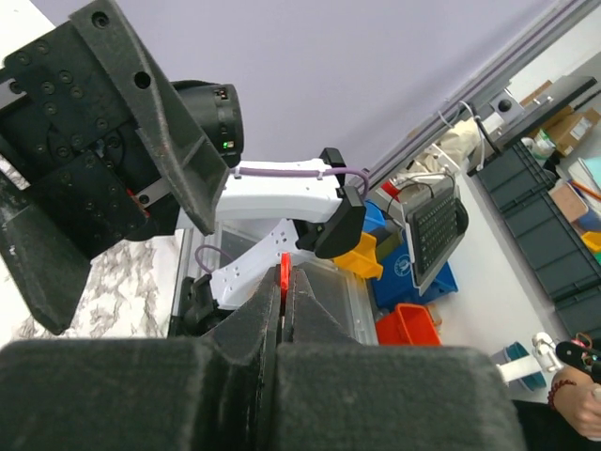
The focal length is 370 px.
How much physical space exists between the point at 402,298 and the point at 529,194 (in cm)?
101.9

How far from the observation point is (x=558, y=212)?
6.838 feet

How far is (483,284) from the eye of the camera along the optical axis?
235.8cm

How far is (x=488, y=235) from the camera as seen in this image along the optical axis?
7.994 feet

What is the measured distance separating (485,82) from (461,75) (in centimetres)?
4.3

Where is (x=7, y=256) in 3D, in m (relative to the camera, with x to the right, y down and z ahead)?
(-0.117, 0.010, 0.144)

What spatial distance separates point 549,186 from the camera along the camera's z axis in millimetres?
2184

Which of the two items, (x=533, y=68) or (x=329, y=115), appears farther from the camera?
(x=533, y=68)

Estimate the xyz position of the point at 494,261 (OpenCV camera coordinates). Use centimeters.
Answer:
(122.7, 20.3, 234.3)

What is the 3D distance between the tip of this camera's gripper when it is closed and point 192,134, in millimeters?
98

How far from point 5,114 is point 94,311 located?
0.51 m

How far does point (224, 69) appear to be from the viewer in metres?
0.63

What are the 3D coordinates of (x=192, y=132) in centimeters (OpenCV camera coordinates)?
(-5.8, -5.1, 19.5)

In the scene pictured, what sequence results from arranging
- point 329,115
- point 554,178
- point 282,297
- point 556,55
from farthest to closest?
point 556,55, point 554,178, point 329,115, point 282,297

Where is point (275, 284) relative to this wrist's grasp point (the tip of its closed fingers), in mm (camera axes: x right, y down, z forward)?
(-3, -1, -26)

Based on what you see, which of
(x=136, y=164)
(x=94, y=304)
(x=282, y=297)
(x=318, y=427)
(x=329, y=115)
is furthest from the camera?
(x=329, y=115)

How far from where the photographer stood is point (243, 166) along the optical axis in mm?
374

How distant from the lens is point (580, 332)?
6.051 feet

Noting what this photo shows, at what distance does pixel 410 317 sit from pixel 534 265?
0.78 m

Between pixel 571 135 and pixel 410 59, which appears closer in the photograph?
pixel 410 59

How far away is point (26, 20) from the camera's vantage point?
556 millimetres

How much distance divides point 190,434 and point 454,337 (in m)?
2.65

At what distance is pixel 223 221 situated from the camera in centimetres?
91.6

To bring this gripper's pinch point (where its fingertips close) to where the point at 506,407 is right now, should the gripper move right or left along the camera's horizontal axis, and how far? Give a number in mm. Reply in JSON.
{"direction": "right", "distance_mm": 24}

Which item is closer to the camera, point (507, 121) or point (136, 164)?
point (136, 164)

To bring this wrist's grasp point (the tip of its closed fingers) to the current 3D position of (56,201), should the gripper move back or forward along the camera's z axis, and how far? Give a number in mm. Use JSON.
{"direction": "forward", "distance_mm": 46}

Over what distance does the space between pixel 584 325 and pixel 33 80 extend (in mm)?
2341
